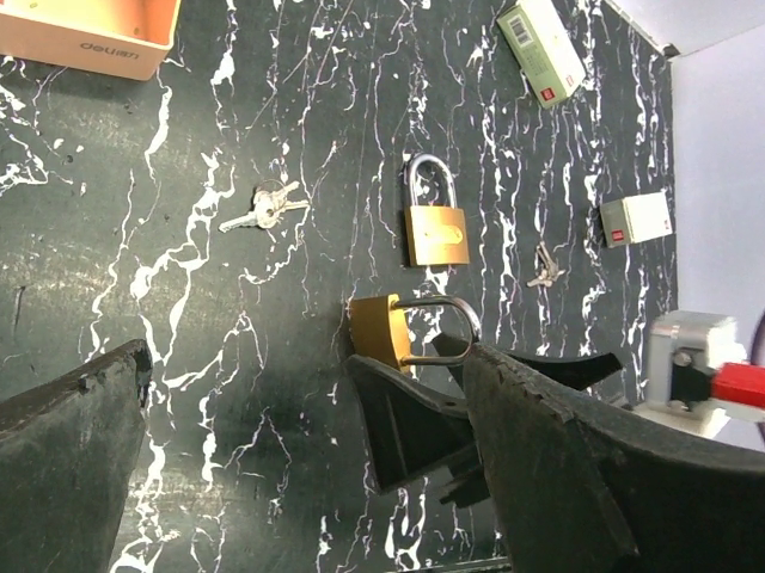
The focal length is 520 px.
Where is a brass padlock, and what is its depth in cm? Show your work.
Pixel: (435, 221)
Edges: (428, 154), (440, 263)
Size in pixels = √((440 - 428)² + (263 - 154)²) = 110 px
True size ≈ 9.9 cm
Distance from the camera = focal length × true size / size in pixels = 520 × 9.9 / 110 = 46.8 cm
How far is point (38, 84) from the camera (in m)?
0.292
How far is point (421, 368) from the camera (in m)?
0.437
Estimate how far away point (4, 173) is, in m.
0.278
